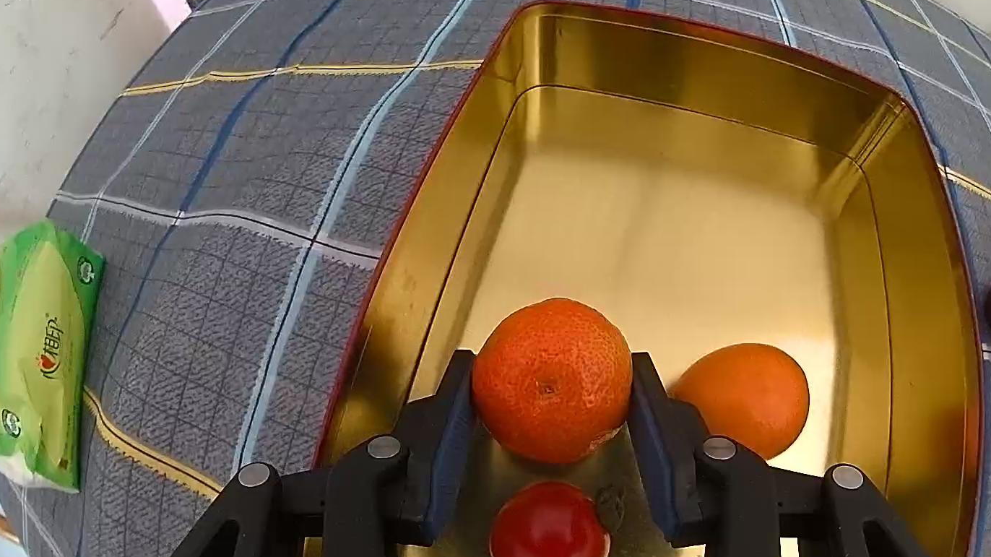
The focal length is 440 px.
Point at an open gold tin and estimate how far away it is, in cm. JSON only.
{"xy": [693, 48], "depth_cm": 16.1}
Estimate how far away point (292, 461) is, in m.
0.121
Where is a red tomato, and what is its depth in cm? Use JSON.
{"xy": [550, 537], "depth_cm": 9.0}
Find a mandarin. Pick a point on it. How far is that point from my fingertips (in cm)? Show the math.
Where the fingertips would meet: at (548, 361), depth ≈ 13.1 cm
Mandarin: at (552, 380), depth ≈ 9.5 cm
Forward = object depth - fingertip depth = 9.5 - 13.1 = -3.6 cm
Right of the fingertips ≈ 0.1 cm
Down from the fingertips ≈ -0.5 cm
Straight-line distance = √(forward² + right² + down²) = √((-3.6)² + 0.1² + (-0.5)²) = 3.6 cm
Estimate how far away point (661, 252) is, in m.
0.159
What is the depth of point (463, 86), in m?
0.197
